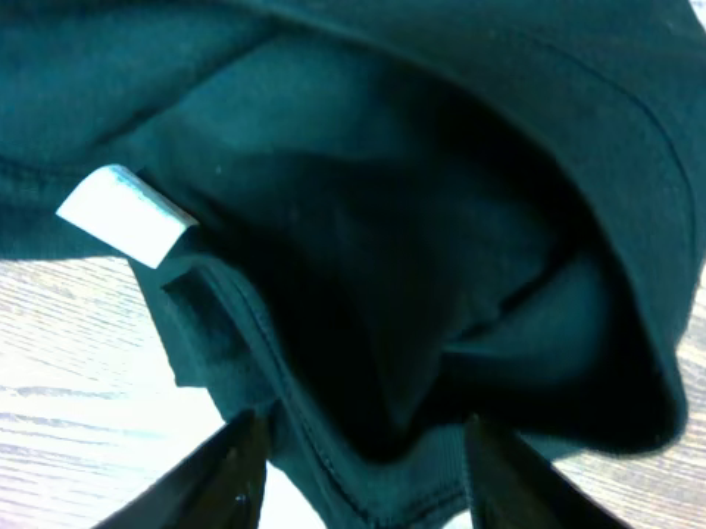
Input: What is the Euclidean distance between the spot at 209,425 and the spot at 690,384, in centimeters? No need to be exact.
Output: 21 centimeters.
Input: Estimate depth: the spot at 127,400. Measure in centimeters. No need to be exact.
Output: 23 centimeters.
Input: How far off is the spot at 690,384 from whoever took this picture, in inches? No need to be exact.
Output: 7 inches.
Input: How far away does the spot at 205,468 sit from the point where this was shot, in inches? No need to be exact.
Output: 3 inches.
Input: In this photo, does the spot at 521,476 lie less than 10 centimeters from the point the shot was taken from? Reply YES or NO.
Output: YES.
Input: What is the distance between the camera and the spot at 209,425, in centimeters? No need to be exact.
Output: 23 centimeters.
